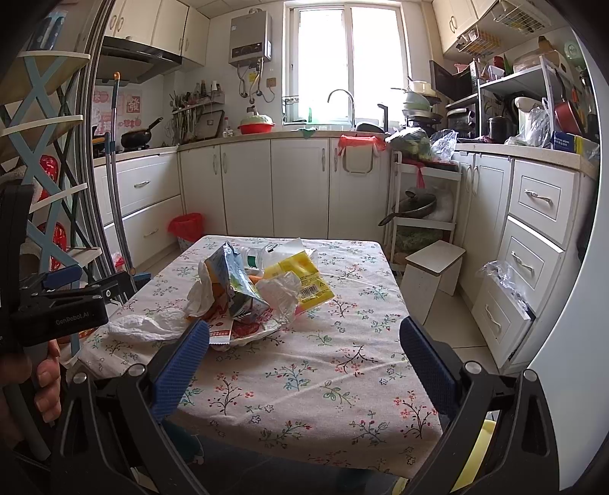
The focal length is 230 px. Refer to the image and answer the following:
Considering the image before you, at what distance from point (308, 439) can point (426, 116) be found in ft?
5.72

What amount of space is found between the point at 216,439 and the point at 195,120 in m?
2.20

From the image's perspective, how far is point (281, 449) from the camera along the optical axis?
16.8 cm

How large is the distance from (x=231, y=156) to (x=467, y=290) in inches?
61.85

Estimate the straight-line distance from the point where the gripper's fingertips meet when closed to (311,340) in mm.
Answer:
184

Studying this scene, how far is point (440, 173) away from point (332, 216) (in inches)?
27.82

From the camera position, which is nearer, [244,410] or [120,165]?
[244,410]

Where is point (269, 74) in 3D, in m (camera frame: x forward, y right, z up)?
(1.532, -0.296, 1.537)

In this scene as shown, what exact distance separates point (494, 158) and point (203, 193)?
68.47 inches

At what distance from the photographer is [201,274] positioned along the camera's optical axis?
13.59 inches

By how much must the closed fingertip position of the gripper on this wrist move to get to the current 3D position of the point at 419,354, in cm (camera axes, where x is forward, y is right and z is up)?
(-4.3, 4.8, -0.6)

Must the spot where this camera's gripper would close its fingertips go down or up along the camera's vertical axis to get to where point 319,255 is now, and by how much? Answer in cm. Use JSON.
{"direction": "up", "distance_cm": 3.7}

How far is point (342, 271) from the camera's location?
0.47m

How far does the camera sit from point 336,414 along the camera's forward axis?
190 mm

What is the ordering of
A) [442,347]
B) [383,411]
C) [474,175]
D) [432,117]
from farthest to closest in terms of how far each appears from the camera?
[432,117] > [474,175] > [383,411] > [442,347]

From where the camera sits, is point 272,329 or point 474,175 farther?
point 474,175

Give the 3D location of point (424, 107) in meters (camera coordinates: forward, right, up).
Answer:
(1.182, 0.799, 0.987)

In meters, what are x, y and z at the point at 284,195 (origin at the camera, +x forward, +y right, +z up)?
(1.450, -0.125, 0.378)

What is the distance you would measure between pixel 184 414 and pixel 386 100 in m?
2.09

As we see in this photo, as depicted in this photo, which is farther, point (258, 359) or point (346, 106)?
point (346, 106)

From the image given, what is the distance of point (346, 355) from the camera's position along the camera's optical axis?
0.26 m

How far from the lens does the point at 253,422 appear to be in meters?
0.18

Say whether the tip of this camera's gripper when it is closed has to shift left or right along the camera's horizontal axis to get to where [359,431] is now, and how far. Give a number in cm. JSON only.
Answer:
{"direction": "right", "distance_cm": 5.0}

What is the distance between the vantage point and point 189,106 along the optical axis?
63.15 inches

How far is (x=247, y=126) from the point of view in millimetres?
1417

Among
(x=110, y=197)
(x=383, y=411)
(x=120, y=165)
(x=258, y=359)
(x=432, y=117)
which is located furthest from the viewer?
(x=432, y=117)

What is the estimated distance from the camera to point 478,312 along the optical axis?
72.9 cm
